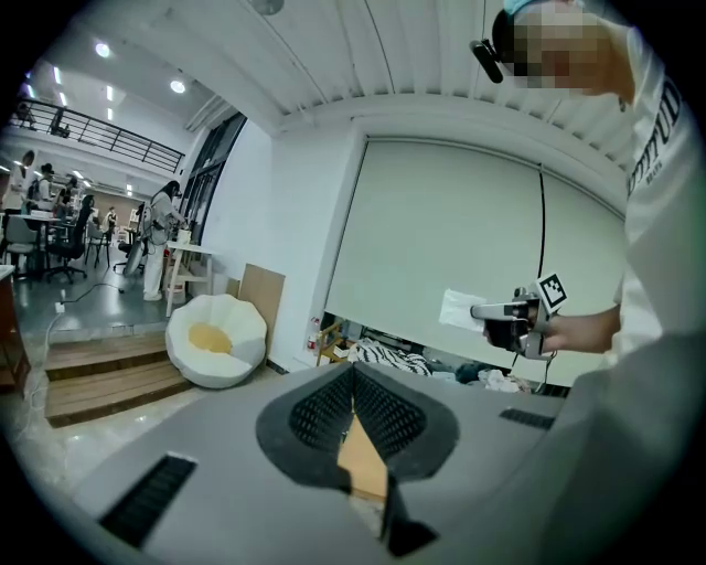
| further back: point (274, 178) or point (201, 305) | point (274, 178) |
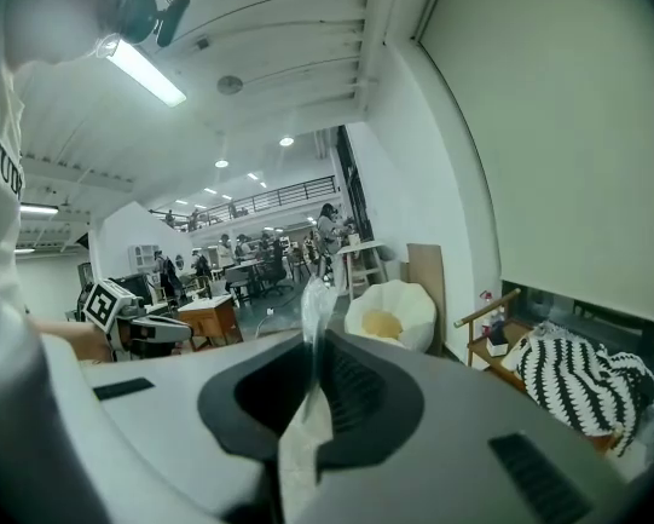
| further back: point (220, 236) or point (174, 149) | point (220, 236) |
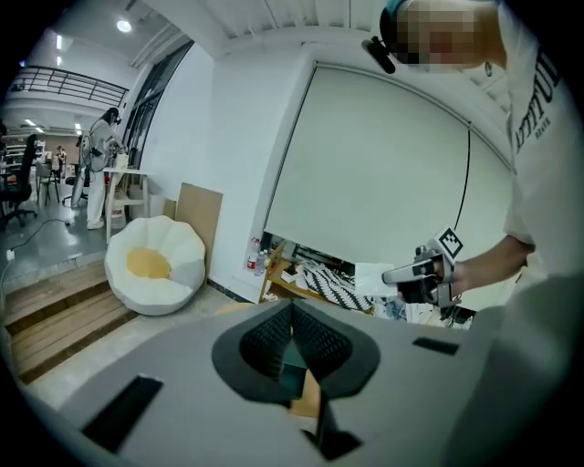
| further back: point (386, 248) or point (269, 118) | point (386, 248) |
